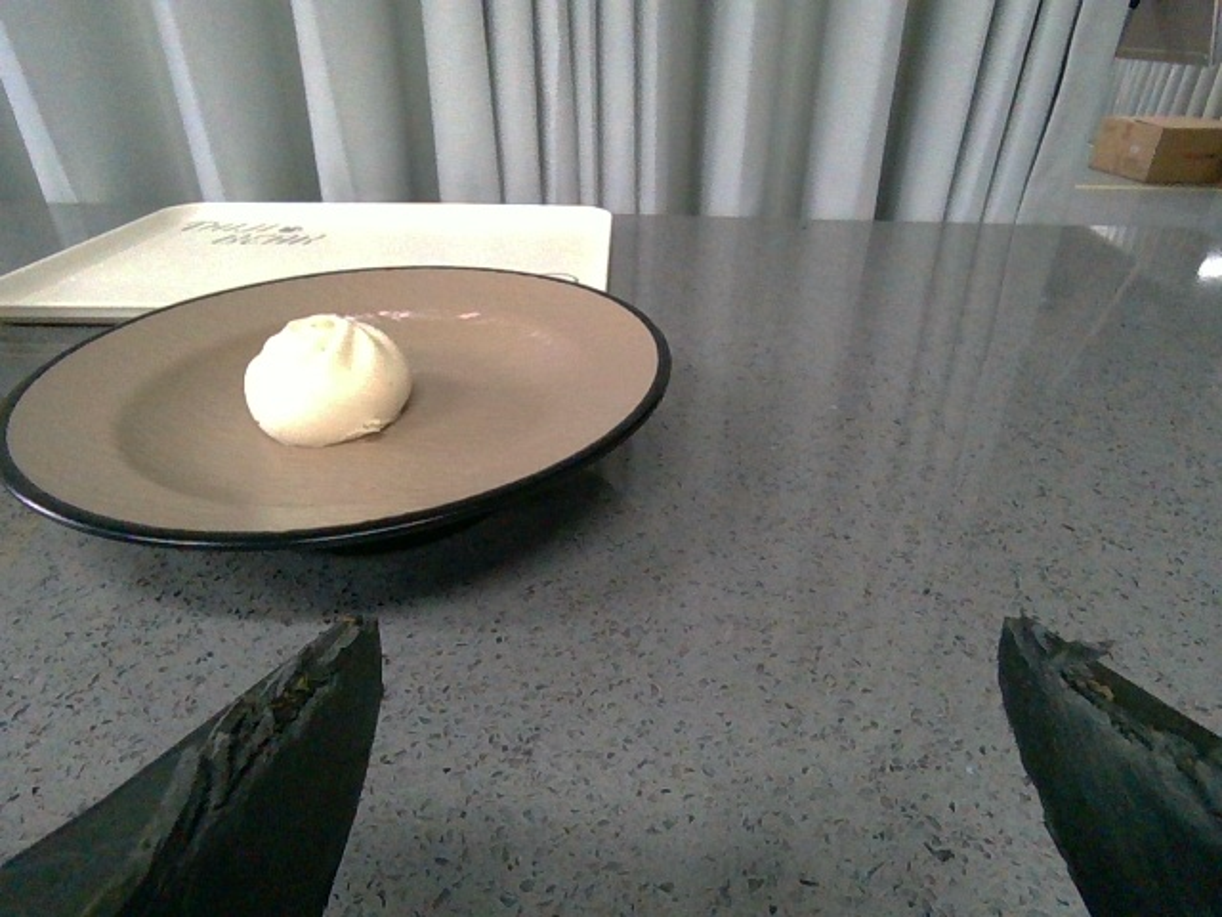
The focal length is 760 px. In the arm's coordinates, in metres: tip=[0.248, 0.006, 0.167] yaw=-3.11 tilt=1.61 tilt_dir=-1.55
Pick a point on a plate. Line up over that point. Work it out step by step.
Plate: pixel (134, 440)
Where the gripper would land: below the picture
Error right in the picture ≈ -0.171 m
Error up in the picture ≈ 0.153 m
Picture right, in the arm's axes = (cos(yaw), sin(yaw)) = (cos(-3.11), sin(-3.11)) = (-1.000, -0.032)
Picture up, in the arm's axes = (-sin(yaw), cos(yaw)) = (0.032, -1.000)
Move = error right × picture right + error up × picture up = -0.171 × (-1.000, -0.032) + 0.153 × (0.032, -1.000) = (0.176, -0.148) m
New position = tip + move = (0.248, 0.006) + (0.176, -0.148) = (0.424, -0.142) m
Length of the move = √(0.176² + (-0.148)²) = 0.230 m
Already lined up (within 0.02 m)? 0.230 ≥ 0.02, so no
